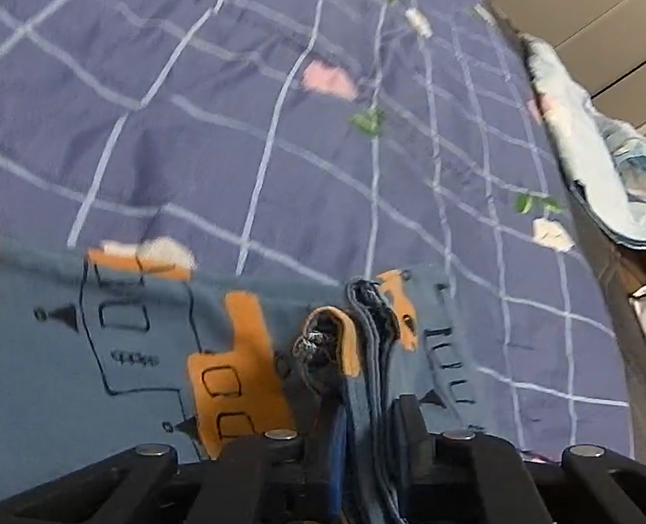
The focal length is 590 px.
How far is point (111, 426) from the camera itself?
15.8 centimetres

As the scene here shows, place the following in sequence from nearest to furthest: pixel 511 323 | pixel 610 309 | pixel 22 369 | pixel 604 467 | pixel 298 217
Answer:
pixel 604 467 < pixel 22 369 < pixel 298 217 < pixel 511 323 < pixel 610 309

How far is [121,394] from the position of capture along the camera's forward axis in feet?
0.545

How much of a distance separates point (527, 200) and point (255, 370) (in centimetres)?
35.8

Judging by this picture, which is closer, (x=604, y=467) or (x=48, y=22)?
(x=604, y=467)

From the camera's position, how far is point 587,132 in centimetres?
103.9

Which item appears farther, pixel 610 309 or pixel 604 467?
pixel 610 309

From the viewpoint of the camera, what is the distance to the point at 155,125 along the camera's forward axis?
244mm

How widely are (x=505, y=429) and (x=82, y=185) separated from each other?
24.9 centimetres

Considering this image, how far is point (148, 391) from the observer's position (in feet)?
0.567

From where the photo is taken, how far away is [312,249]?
259 millimetres

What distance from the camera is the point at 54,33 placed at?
22.8cm

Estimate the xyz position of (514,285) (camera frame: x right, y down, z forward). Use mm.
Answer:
(135, 16, 403)

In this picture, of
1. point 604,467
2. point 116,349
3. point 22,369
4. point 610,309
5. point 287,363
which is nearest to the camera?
point 604,467

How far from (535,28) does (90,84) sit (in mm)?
1852

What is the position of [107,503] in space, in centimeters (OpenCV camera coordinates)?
(-3.2, 3.5, 7.7)

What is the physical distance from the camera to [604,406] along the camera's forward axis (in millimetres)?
387

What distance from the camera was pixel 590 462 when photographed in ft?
0.283

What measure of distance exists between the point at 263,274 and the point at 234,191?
0.128ft

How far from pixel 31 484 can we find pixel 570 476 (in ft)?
0.419

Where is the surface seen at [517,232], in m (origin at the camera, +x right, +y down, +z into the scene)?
(0.152, -0.023, 0.445)

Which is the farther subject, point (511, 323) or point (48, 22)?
point (511, 323)

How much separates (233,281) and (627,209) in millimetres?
970
